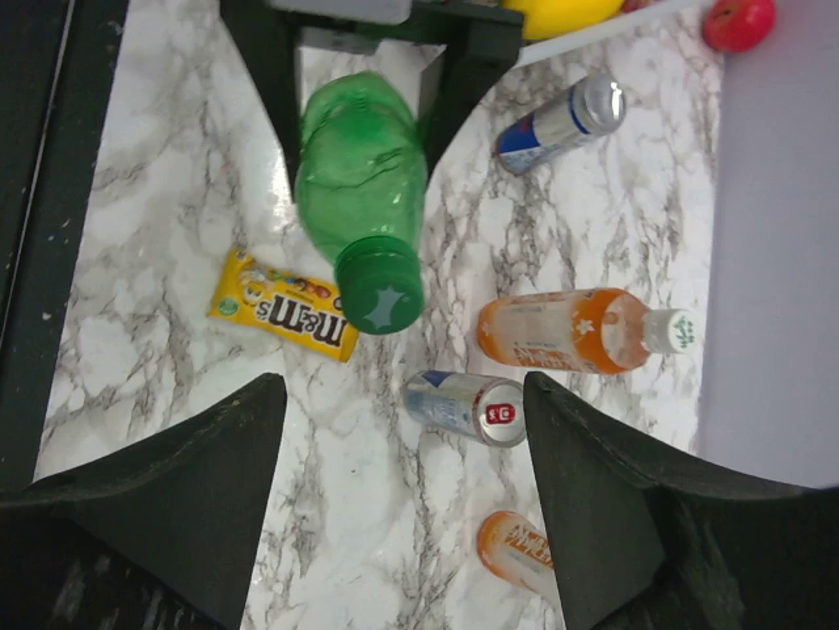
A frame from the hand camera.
Q: Is a rightward move in the image the correct choice for getting from the orange bottle at 601,331 to the dark green cap at 376,269?
A: no
Q: Measured horizontally, which is nearer the left border of the photo: the orange bottle at 601,331 or the dark green cap at 376,269?
A: the dark green cap
